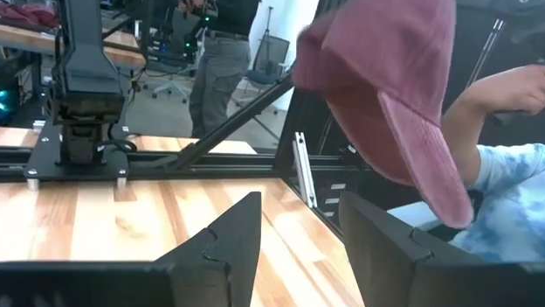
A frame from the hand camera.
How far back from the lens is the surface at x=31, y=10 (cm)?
151.3 centimetres
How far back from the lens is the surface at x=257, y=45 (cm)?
451.7 centimetres
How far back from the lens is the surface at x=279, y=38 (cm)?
427.9 centimetres
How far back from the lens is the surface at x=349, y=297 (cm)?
35.1 centimetres
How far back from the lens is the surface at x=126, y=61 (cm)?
148.8 centimetres
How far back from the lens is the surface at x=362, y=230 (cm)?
8.4 centimetres
